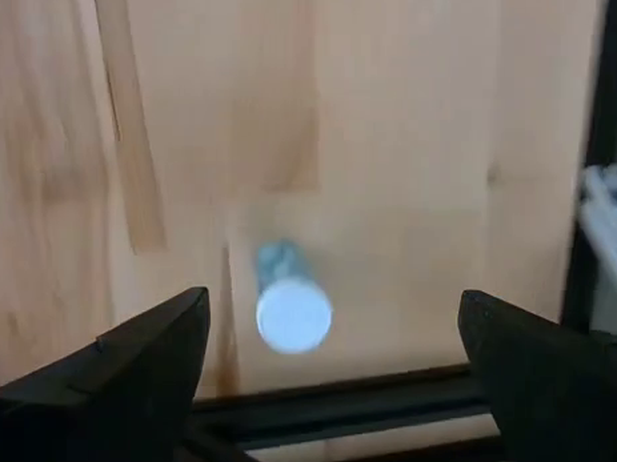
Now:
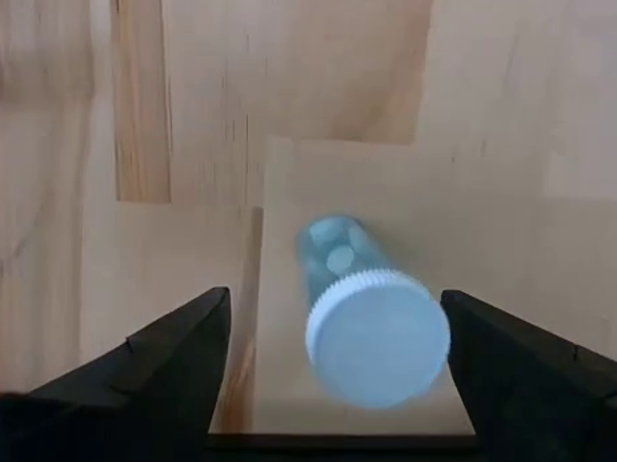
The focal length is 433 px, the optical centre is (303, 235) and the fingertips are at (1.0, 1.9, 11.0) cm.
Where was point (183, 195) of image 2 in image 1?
[175, 244]
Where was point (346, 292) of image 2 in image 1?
[272, 293]
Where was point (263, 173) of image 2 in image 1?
[224, 223]
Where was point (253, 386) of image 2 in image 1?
[238, 360]
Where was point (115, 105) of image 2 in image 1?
[124, 195]
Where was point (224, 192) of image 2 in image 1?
[201, 239]
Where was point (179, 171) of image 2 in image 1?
[170, 229]
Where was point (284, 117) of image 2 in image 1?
[231, 183]
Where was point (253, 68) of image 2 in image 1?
[208, 158]
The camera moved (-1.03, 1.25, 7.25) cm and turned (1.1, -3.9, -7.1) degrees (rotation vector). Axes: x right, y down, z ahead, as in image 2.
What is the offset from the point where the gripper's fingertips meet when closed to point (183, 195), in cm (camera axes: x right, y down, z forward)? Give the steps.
In image 1: (175, 244)
Lens distortion: small
Corrected for the turn = (175, 244) rotated by (-1.1, 3.9, 7.1) degrees = (206, 238)
Shift in y = 238 - 195 = 43 px
Pixels from centre = 238 - 235 = 3 px
Depth = (focal length * move down - pixels from centre * move ahead) / shift = (433 * 1.25 - 3 * 7.25) / 43 = (541.25 - 21.75) / 43 = 519.5 / 43 = 12.1 cm
Right of the camera = (x - centre x) * depth / focal length = (183 - 303) * 12.1 / 433 = -3.4 cm
Down from the camera = (y - centre y) * depth / focal length = (195 - 235) * 12.1 / 433 = -1.1 cm
From the fingertips = (right, down, depth) - fingertips = (-3.4, -1.1, 12.1) - (1.0, 1.9, 11.0) = (-4.4, -3.0, 1.1) cm
Between the fingers? no
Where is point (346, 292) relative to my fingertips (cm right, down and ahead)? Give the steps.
In image 1: (272, 293)
Lens distortion: small
Corrected for the turn = (272, 293) rotated by (-1.1, 3.9, 7.1) degrees = (294, 299)
Shift in x = 294 - 346 = -52 px
Pixels from centre = 294 - 303 = -9 px
Depth = (focal length * move right - pixels from centre * move ahead) / shift = (433 * (-1.03) - (-9) * 7.25) / (-52) = (-445.99 - (-65.25)) / (-52) = -380.74 / (-52) = 7.3 cm
Right of the camera = (x - centre x) * depth / focal length = (346 - 303) * 7.3 / 433 = 0.7 cm
Down from the camera = (y - centre y) * depth / focal length = (292 - 235) * 7.3 / 433 = 1.0 cm
From the fingertips = (right, down, depth) - fingertips = (0.7, 1.0, 7.3) - (1.0, 1.9, 11.0) = (-0.3, -0.9, -3.7) cm
Between the fingers? no
